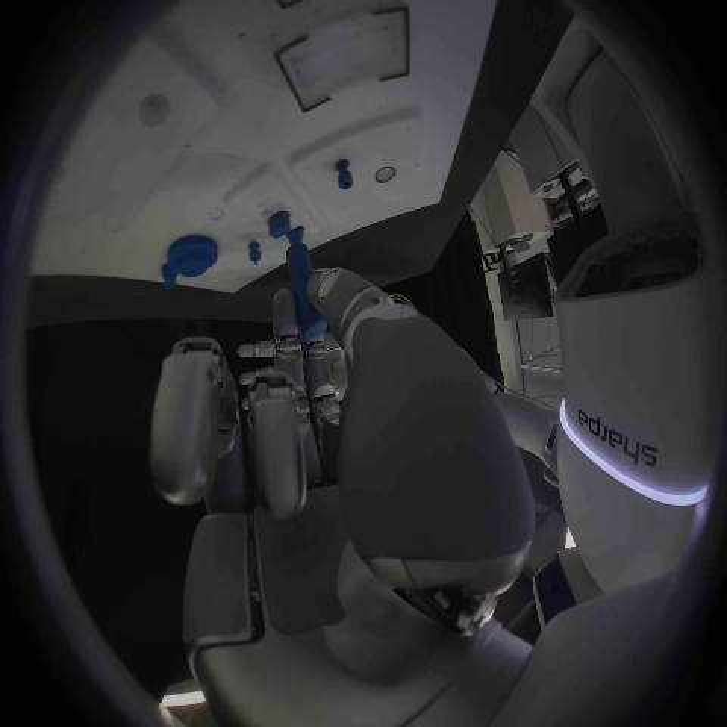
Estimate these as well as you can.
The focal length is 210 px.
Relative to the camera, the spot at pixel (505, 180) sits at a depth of 87.9 cm.
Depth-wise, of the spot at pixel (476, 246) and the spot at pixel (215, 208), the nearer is the spot at pixel (215, 208).
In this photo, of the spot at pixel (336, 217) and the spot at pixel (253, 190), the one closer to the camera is the spot at pixel (253, 190).
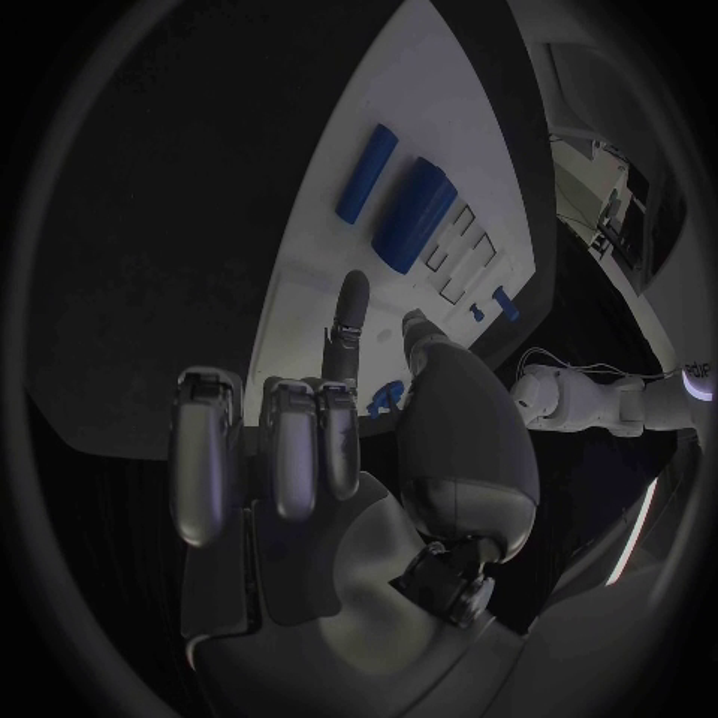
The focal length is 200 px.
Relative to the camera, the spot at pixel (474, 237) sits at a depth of 15.5 cm.
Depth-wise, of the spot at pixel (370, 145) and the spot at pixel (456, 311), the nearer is the spot at pixel (370, 145).
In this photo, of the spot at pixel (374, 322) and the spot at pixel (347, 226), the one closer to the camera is the spot at pixel (347, 226).
